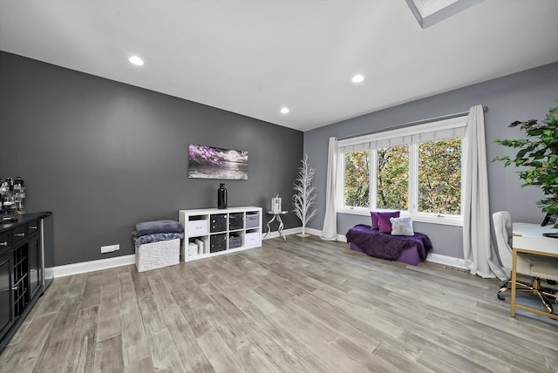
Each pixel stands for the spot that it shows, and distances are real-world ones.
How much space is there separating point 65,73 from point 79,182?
55.7 inches

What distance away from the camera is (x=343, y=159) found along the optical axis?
15.8 feet

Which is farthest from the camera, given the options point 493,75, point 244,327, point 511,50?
point 493,75

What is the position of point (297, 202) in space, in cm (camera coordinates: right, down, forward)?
(49, 43, 548)

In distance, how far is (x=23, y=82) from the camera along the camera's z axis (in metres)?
2.47

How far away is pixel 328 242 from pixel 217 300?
2.92 metres

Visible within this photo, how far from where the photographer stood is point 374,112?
415 cm

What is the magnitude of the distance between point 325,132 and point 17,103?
4.99 meters

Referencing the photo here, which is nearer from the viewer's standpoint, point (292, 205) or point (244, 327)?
point (244, 327)

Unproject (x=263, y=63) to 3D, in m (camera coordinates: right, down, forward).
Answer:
(-0.19, -1.52, 2.56)

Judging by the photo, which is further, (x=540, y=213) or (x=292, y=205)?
(x=292, y=205)

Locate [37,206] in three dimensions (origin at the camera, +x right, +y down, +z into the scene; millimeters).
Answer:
(-2940, 239, 2533)

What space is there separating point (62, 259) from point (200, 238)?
172cm

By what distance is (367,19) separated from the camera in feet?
6.18

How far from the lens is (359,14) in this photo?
183cm

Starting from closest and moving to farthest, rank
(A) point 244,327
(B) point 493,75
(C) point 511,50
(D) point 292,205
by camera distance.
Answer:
(A) point 244,327
(C) point 511,50
(B) point 493,75
(D) point 292,205

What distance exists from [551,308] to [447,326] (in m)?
1.08

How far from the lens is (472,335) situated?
5.51 ft

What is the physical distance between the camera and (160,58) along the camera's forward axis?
2.48m

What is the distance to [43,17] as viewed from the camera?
189cm

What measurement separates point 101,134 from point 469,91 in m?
5.34

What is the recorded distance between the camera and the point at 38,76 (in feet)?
8.35

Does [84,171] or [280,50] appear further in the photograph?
[84,171]
